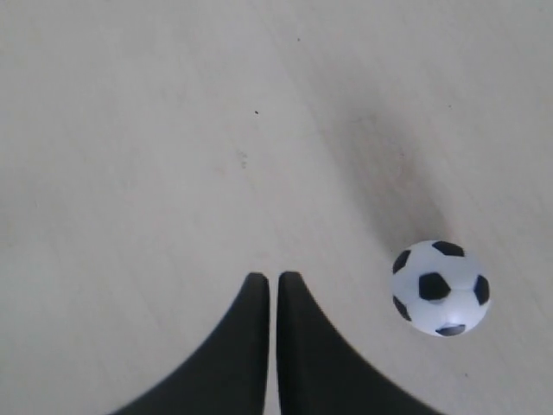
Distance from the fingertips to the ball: 0.062 metres.
